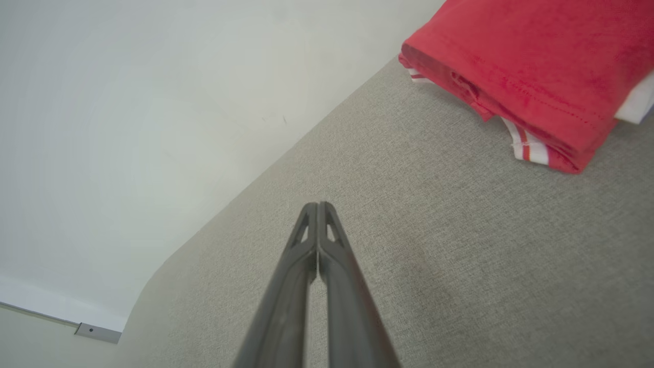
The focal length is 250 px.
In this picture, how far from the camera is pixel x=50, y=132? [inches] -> 20.8 inches
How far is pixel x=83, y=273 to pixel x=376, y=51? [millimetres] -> 1090 millimetres
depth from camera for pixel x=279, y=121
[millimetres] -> 573 millimetres
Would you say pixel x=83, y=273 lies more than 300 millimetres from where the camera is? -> Yes
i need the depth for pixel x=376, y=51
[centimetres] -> 50.7 centimetres
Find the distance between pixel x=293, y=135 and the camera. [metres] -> 0.595 metres
